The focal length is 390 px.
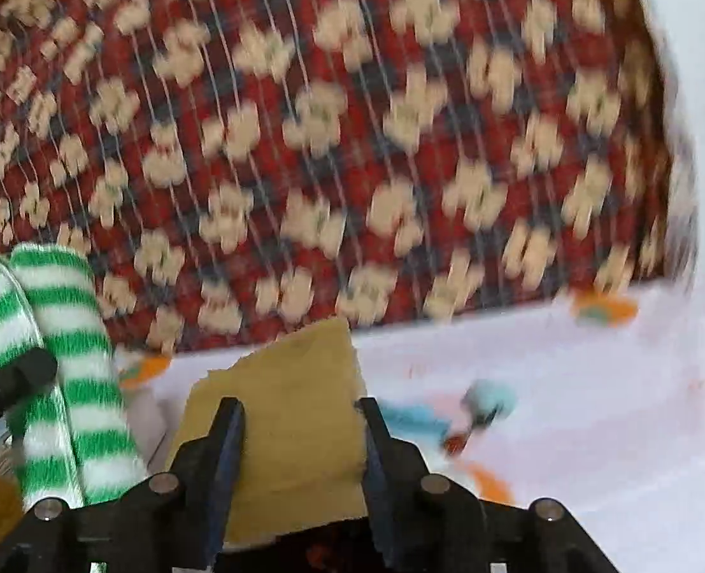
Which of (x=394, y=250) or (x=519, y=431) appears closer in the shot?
(x=519, y=431)

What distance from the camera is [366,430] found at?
0.101m

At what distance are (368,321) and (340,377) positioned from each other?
36.2 centimetres

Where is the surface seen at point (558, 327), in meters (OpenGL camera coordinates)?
(0.232, -0.042, -0.392)

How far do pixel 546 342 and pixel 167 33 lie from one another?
21.27 inches

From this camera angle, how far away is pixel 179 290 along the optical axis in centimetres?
46.2

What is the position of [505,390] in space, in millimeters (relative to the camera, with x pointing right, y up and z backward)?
(120, -77, -279)

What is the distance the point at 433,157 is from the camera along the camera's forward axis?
401 mm

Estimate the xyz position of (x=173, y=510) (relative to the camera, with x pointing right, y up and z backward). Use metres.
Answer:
(-0.036, -0.047, -0.065)

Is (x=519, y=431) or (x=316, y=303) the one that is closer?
(x=519, y=431)

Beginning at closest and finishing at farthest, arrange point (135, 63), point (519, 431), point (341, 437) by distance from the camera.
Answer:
point (341, 437), point (519, 431), point (135, 63)

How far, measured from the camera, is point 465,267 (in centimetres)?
44.8

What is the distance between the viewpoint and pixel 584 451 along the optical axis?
21.2cm

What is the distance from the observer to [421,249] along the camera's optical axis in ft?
1.452

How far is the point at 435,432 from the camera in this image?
26.2 cm

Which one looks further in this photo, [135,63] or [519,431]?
[135,63]

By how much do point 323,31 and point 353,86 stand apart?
7.0 cm

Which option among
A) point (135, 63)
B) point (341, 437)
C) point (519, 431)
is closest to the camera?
point (341, 437)

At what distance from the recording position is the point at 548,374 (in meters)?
0.312

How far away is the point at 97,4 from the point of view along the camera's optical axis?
13.71 inches

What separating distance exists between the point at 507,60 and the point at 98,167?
0.510 metres

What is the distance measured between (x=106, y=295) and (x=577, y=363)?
578mm

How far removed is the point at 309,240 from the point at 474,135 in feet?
0.728
